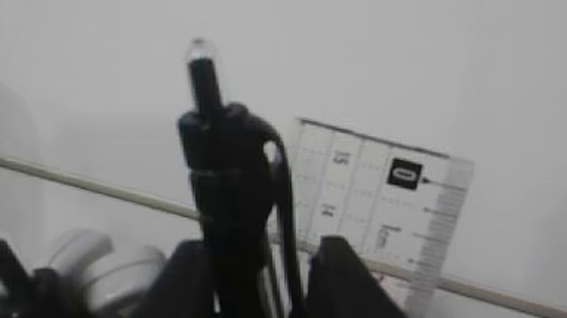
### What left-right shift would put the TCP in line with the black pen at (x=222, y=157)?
Estimate: 5 millimetres left.

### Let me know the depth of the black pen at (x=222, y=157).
Roughly 106 millimetres.

